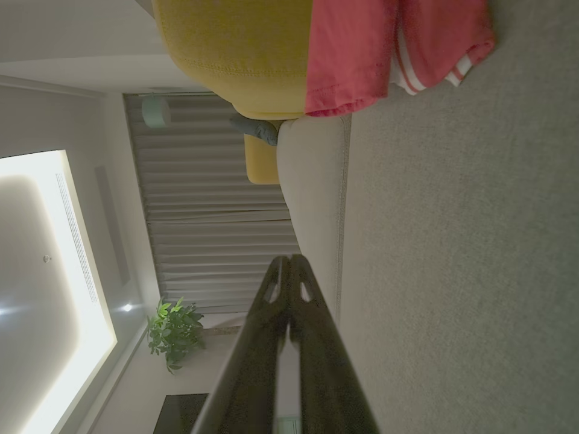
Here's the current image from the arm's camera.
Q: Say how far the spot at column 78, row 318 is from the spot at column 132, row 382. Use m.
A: 0.92 m
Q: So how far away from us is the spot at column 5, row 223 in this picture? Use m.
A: 2.27 m
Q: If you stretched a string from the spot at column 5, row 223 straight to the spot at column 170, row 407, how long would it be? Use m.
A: 2.19 m
